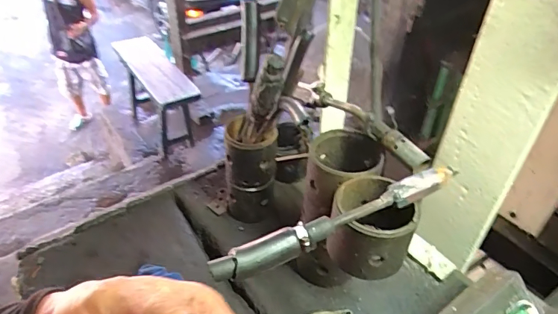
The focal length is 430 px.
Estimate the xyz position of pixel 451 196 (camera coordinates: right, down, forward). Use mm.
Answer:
(311, 72, 802)

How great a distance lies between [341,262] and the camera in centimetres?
48.0

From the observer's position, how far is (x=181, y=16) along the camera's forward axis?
260.8cm

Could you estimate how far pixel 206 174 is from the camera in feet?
2.758

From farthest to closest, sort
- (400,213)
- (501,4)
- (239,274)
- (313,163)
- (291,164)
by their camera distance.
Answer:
1. (291,164)
2. (501,4)
3. (313,163)
4. (400,213)
5. (239,274)

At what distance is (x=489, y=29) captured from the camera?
638 millimetres

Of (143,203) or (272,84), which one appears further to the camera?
(143,203)

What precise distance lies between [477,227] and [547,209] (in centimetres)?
32.8

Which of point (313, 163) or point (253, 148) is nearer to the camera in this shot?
point (313, 163)

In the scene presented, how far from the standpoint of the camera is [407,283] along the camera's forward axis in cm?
66.4

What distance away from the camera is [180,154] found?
2771 millimetres

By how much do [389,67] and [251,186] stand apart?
1.609 meters

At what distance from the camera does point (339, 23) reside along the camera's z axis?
608 millimetres

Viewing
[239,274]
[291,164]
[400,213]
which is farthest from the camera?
[291,164]

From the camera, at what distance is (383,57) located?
2107mm

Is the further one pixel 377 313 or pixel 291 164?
pixel 291 164

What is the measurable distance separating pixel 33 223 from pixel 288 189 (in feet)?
6.434

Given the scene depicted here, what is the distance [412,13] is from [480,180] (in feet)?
4.172

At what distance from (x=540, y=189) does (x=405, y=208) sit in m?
0.694

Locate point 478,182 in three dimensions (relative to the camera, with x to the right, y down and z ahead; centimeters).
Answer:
(33.4, 4.3, 74.8)

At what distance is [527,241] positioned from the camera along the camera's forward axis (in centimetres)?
106.7

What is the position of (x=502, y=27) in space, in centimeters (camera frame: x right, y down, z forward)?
(30.8, -18.0, 62.5)

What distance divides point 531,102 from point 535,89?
22mm
